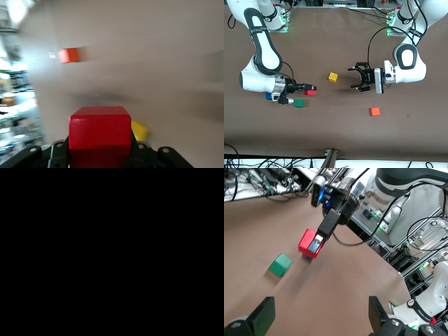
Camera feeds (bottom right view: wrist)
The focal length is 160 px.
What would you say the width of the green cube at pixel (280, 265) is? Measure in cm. 7.0
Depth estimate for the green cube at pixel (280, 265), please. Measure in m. 0.522
